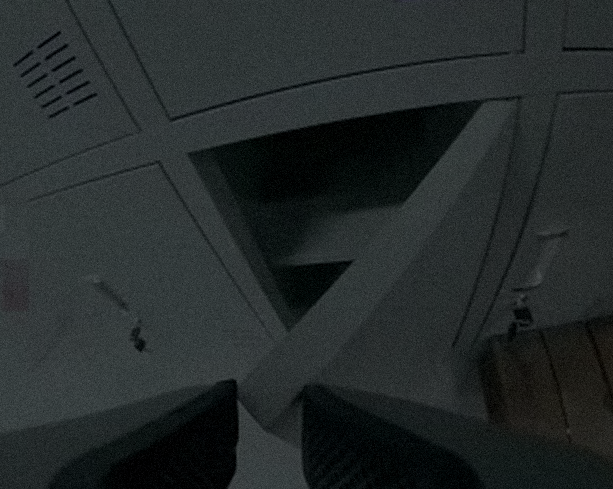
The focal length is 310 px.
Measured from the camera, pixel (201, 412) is 86 millimeters away.
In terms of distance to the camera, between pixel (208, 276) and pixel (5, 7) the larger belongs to pixel (208, 276).
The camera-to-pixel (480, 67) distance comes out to 197 millimeters.
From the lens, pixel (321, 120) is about 234 millimeters away.
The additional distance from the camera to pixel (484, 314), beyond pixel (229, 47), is 256 millimeters.
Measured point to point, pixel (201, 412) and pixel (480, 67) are 260 millimeters apart.
